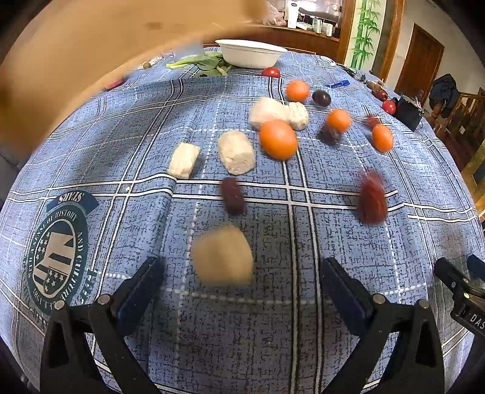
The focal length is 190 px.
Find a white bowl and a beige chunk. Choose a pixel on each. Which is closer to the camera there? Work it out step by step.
White bowl: at (245, 54), depth: about 26.4 cm
Beige chunk: at (236, 152), depth: about 13.4 cm
Depths: 13.4 < 26.4
Closer to the camera: beige chunk
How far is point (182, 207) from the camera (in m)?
0.135
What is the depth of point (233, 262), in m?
0.098
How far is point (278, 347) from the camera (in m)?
0.082
